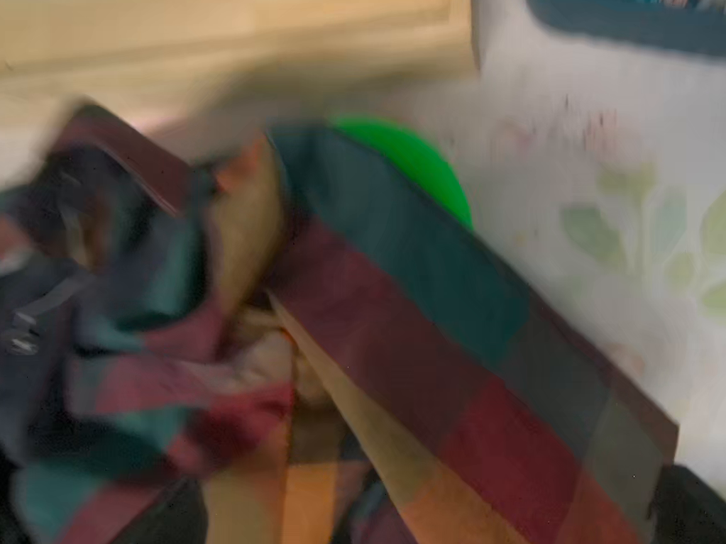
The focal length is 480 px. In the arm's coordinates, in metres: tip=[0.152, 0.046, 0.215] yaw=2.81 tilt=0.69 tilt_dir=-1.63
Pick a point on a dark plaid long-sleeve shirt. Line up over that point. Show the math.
Dark plaid long-sleeve shirt: at (396, 330)
Where the gripper would land: (474, 407)
Offset right in the picture ≈ -0.029 m
Offset up in the picture ≈ 0.026 m
Picture right, in the arm's axes = (cos(yaw), sin(yaw)) = (cos(2.81), sin(2.81)) = (-0.946, 0.326)
Picture up, in the arm's axes = (-sin(yaw), cos(yaw)) = (-0.326, -0.946)
Move = offset right * picture right + offset up * picture up = -0.029 * (-0.946, 0.326) + 0.026 * (-0.326, -0.946) = (0.019, -0.034) m
New position = tip + move = (0.152, 0.046) + (0.019, -0.034) = (0.171, 0.012) m
Length of the move = sqrt(0.019^2 + (-0.034)^2) = 0.039 m
Lined up before moving (within 0.02 m)? 0.039 >= 0.02, so no
